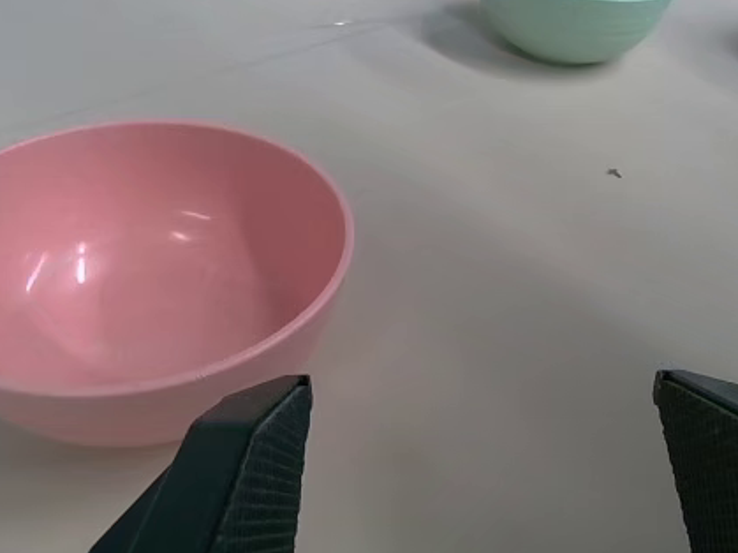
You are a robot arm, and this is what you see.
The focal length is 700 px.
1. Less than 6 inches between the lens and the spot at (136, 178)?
Nope.
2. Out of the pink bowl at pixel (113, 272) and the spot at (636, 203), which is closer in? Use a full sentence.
Depth-wise, of the pink bowl at pixel (113, 272) and the spot at (636, 203), the nearer is the pink bowl at pixel (113, 272).
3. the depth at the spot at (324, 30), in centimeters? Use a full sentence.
The spot at (324, 30) has a depth from the camera of 46.5 centimeters.
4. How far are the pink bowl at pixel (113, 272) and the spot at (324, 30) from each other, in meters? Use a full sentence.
The vector from the pink bowl at pixel (113, 272) to the spot at (324, 30) has a length of 0.265 meters.
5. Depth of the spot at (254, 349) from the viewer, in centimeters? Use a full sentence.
Seen from the camera, the spot at (254, 349) lies at a depth of 17.7 centimeters.
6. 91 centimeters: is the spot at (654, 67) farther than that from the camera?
Nope.
